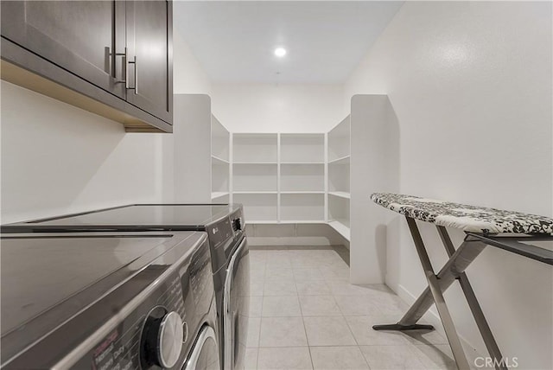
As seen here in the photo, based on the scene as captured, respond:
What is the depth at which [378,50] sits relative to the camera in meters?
2.83

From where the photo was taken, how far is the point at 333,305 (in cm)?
221

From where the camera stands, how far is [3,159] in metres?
0.89

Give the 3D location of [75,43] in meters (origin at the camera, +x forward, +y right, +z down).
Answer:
(0.77, -0.58, -0.41)

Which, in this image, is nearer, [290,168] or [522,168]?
[522,168]

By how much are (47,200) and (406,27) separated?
108 inches

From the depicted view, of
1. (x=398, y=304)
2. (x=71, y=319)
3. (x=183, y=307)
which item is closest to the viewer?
(x=71, y=319)

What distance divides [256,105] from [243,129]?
0.43 m

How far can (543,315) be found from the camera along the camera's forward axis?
1.13m

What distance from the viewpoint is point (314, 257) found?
3576 mm

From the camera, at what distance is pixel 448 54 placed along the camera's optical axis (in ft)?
5.73

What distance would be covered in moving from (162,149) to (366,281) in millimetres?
2278

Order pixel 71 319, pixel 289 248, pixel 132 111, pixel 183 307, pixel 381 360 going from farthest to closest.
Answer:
1. pixel 289 248
2. pixel 381 360
3. pixel 132 111
4. pixel 183 307
5. pixel 71 319

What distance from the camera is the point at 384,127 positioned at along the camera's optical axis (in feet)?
8.59

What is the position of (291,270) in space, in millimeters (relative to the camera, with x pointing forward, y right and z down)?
(3061, 174, 978)

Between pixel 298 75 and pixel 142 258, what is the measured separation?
373 cm

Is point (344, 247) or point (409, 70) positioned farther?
point (344, 247)

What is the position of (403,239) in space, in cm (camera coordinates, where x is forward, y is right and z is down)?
(232, 110, 47)

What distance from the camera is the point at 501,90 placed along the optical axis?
135cm

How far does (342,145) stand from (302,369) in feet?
10.3

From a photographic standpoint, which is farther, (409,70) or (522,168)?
(409,70)

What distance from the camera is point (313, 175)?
415 centimetres

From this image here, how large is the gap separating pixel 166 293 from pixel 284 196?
12.3 ft
